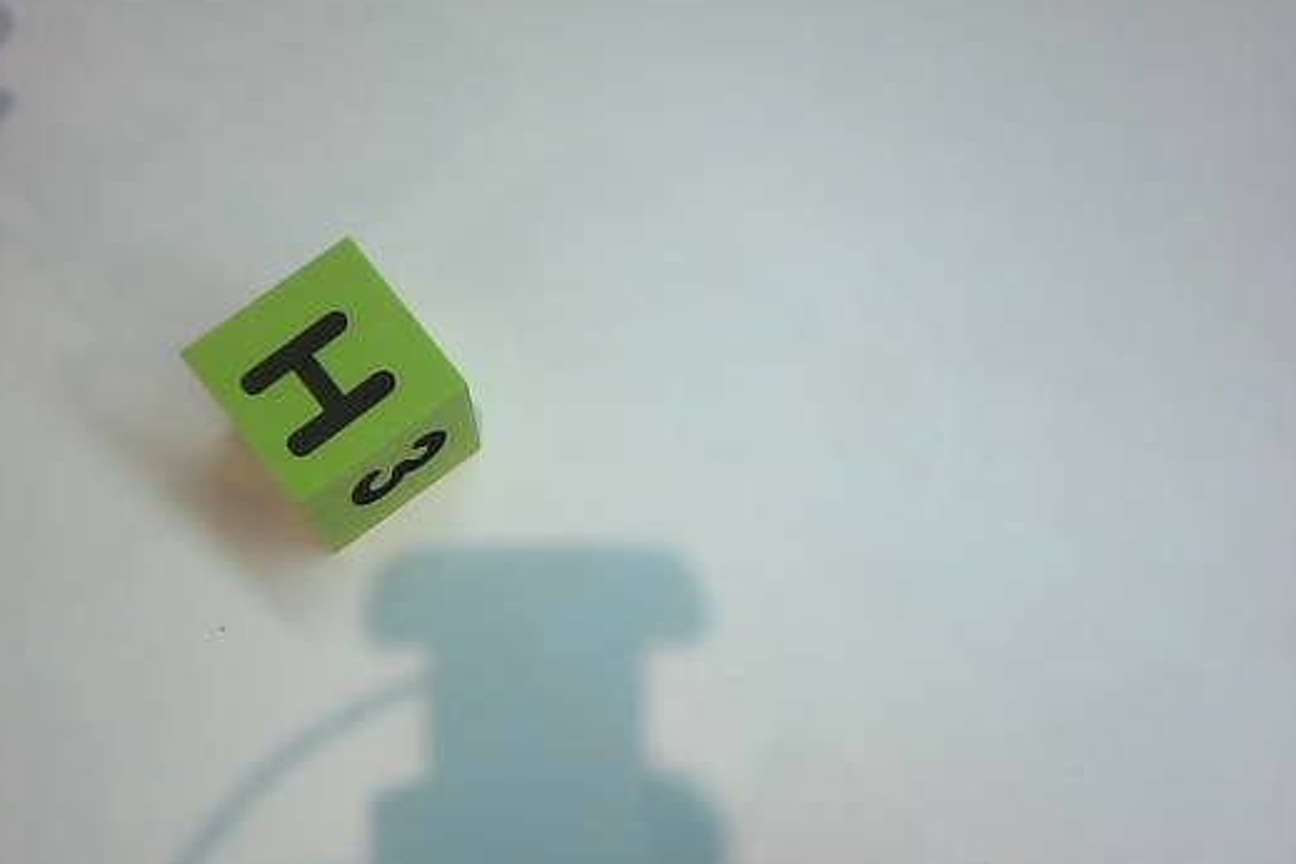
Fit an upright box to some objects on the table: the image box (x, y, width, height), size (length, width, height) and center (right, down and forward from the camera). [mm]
1. green letter cube: [185, 237, 294, 312]; [54, 50, 50]; [-79, -6, 296] mm

